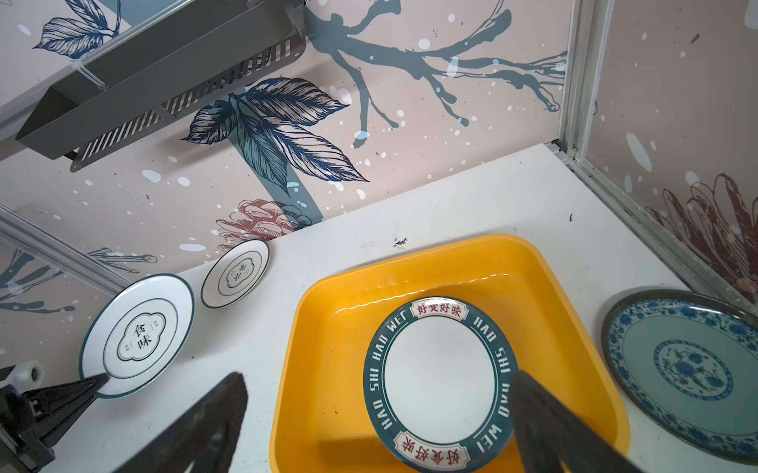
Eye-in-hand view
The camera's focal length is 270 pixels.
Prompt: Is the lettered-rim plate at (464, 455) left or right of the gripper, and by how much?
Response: Right: 0.082 meters.

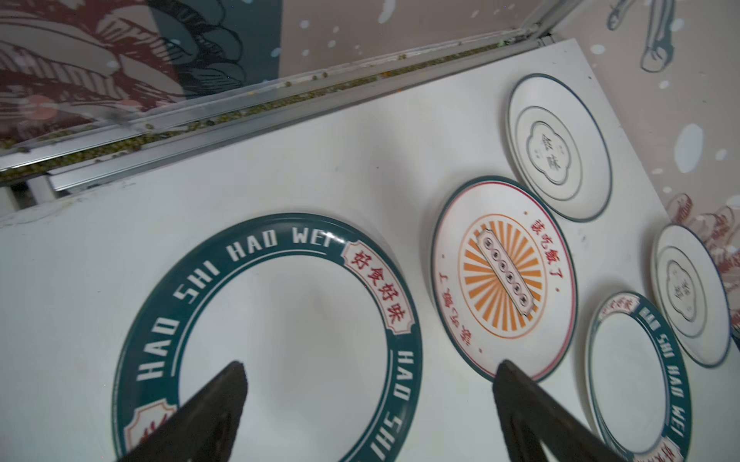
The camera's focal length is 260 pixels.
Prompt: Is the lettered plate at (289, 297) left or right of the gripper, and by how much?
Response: Left: 0.056 meters.

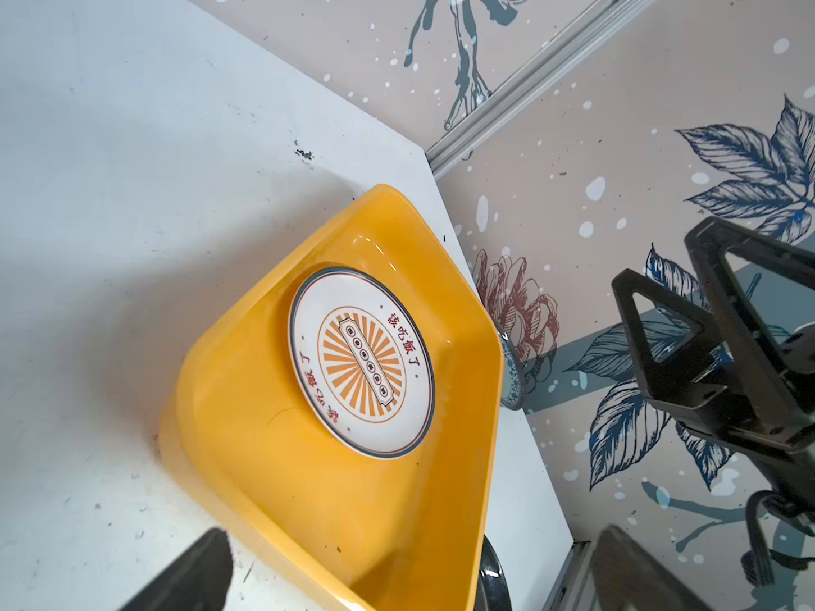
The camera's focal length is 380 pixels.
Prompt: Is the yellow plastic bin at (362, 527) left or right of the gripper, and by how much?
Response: Left: 0.039 meters.

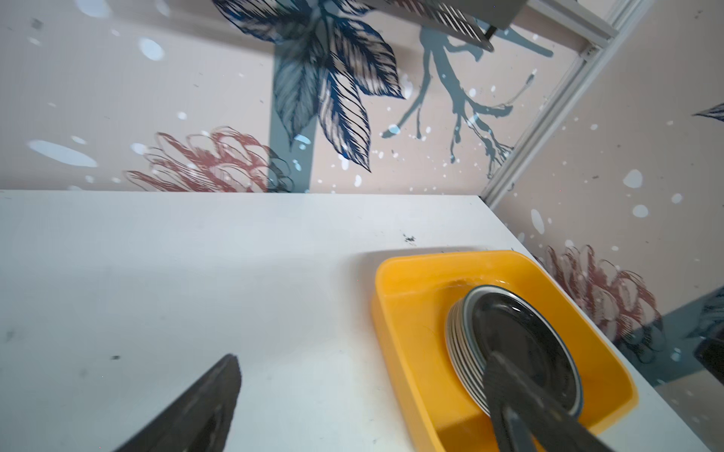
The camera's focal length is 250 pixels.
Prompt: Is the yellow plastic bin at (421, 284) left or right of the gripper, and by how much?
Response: Right: 0.104 meters.

